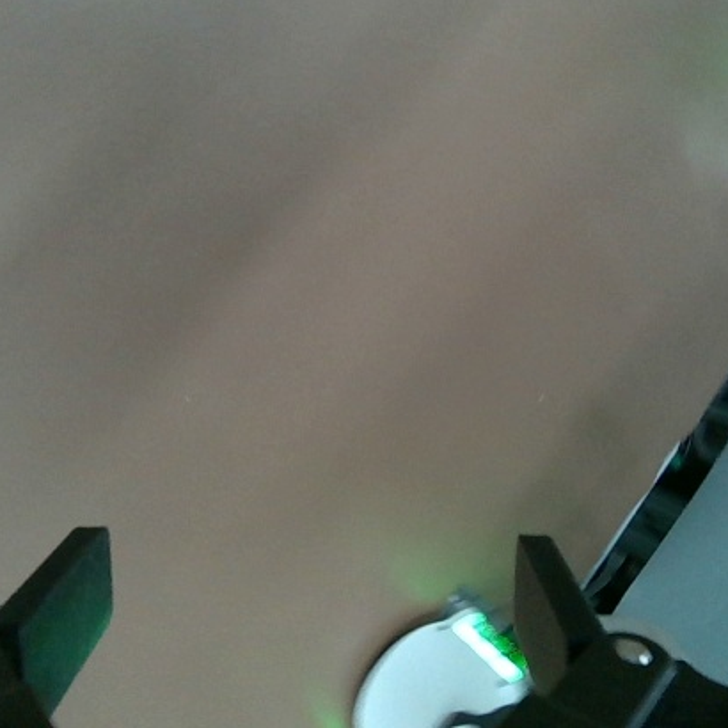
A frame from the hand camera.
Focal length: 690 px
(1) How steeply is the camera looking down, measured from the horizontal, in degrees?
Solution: ~51°.
